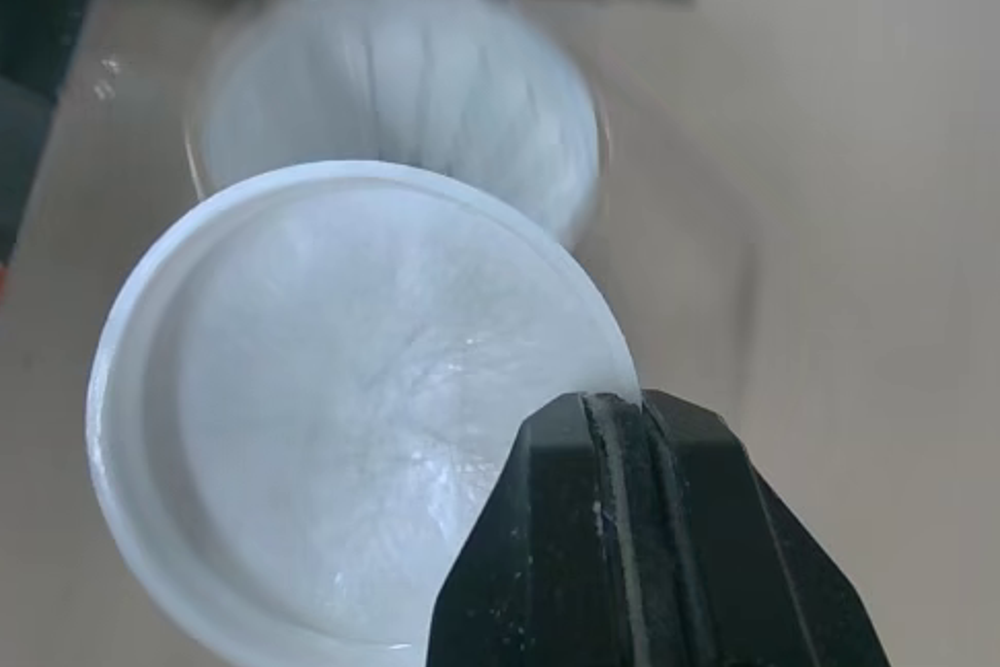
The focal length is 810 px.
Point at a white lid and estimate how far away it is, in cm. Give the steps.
Position in the image: (330, 350)
Edges: (175, 620), (487, 195)
Apparent span = √((487 − 175)² + (620 − 195)²) = 527 px
Real span ≈ 6.5 cm
Depth = focal length × real span / apparent span = 810 × 6.5 / 527 = 10.0 cm
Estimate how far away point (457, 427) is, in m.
0.11
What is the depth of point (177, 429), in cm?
10.3
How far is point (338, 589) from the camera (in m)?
0.11
